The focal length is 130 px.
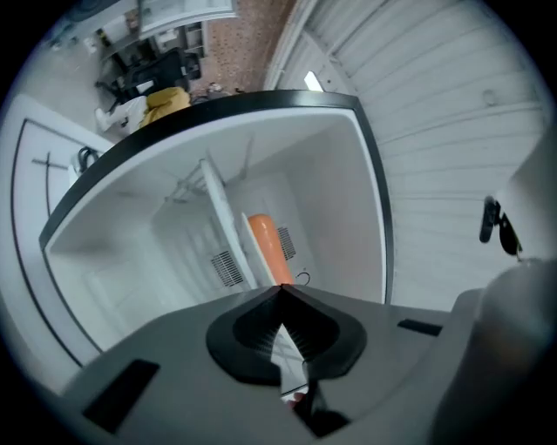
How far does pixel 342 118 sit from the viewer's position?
0.109 m

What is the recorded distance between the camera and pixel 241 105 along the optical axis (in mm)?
78

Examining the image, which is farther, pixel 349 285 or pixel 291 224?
pixel 291 224

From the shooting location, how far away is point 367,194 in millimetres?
133

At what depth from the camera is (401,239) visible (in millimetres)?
1500

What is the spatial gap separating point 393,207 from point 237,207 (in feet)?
6.819

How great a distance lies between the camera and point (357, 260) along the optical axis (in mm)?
186

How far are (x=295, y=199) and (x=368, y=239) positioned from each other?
7.26 inches

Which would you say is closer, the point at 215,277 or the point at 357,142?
the point at 357,142

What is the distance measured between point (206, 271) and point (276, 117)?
1.047ft

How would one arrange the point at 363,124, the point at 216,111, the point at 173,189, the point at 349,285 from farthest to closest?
1. the point at 349,285
2. the point at 173,189
3. the point at 363,124
4. the point at 216,111

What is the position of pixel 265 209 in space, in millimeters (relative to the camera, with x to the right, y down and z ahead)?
(-30, -30, 294)

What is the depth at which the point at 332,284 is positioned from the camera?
298 mm

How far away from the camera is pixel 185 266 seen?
0.853 feet

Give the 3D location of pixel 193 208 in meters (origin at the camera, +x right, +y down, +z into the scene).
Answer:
(-0.177, -0.029, 0.248)

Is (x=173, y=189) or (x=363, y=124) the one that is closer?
(x=363, y=124)

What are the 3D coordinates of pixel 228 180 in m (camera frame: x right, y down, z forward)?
(-0.084, -0.071, 0.208)

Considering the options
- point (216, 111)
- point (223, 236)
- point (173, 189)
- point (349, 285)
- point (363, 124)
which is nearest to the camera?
point (216, 111)

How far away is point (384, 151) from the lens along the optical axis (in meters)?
1.270

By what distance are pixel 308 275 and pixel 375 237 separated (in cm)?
24.2

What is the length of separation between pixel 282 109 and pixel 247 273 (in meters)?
0.156

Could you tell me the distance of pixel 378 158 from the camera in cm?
11.8

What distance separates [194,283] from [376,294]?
37.8 centimetres
